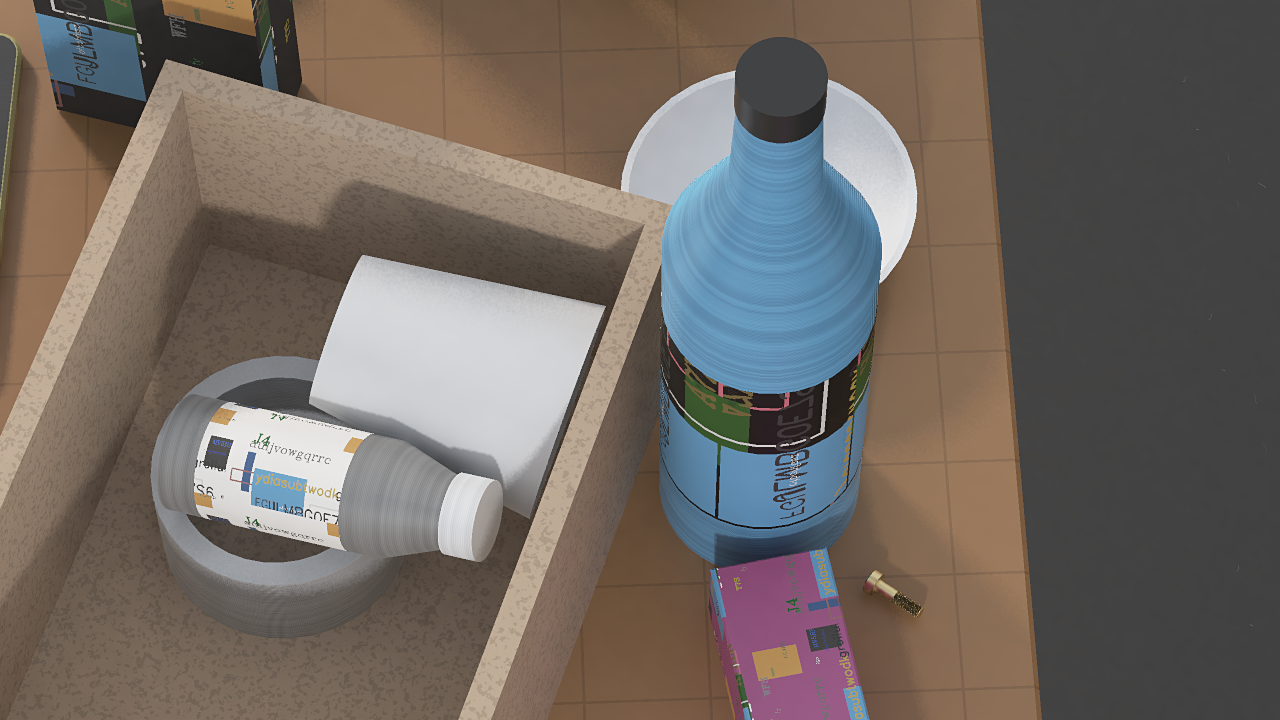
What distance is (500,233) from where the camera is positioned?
5.568 feet

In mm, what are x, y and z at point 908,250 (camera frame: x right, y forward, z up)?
(105, 1787, 43)

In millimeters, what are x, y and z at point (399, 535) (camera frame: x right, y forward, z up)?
(-86, 1630, -63)

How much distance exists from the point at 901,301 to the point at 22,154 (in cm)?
35.2

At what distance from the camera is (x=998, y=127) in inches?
112.58

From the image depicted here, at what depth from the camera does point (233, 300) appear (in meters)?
1.773

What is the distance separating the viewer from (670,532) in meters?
1.731

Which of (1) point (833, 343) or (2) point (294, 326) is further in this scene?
(2) point (294, 326)

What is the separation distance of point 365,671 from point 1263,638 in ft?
3.625

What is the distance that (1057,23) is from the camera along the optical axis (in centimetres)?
289.4

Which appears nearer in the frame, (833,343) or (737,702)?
(833,343)

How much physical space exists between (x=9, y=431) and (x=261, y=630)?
14.1 cm

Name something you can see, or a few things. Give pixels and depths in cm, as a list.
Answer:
- cup (458, 370): 163.7 cm
- bottle (767, 327): 155.2 cm

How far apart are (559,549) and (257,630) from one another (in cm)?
15.3

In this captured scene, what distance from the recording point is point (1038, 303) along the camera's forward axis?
9.194 ft

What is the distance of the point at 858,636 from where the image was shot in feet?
5.613

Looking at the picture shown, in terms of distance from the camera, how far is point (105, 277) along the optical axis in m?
1.650
